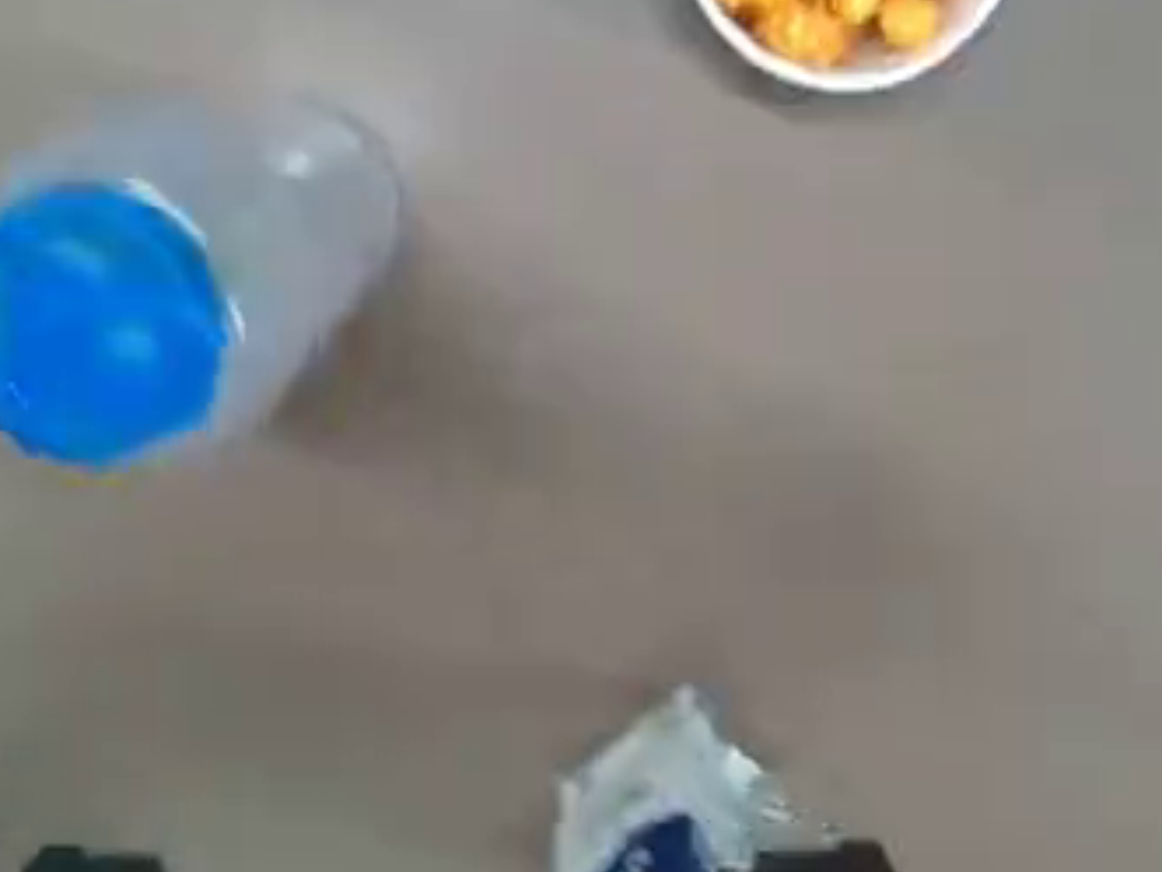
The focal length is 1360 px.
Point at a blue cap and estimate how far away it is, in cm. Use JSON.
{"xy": [78, 299], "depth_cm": 29.7}
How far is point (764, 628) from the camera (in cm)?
58.1
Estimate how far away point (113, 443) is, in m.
0.31
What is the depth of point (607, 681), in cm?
58.8
